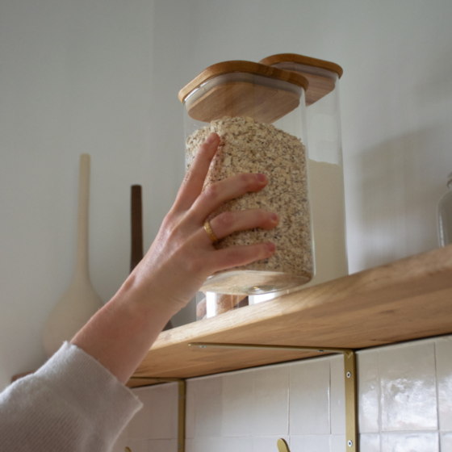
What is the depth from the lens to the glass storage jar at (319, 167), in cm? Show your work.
Edge pixels: (295, 54), (346, 275)
Physical size parallel to the image plane ≈ 28.0 cm
Apparent size = √((346 - 295)² + (275 - 54)²) = 227 px
Focal length ≈ 520 px
Distance = focal length · physical size / apparent size = 520 · 28.0 / 227 = 64.1 cm
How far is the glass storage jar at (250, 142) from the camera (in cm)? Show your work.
Edge pixels: (226, 62), (245, 304)
Physical size parallel to the image plane ≈ 24.2 cm
Apparent size = √((245 - 226)² + (304 - 62)²) = 243 px
Distance = focal length · physical size / apparent size = 520 · 24.2 / 243 = 51.8 cm
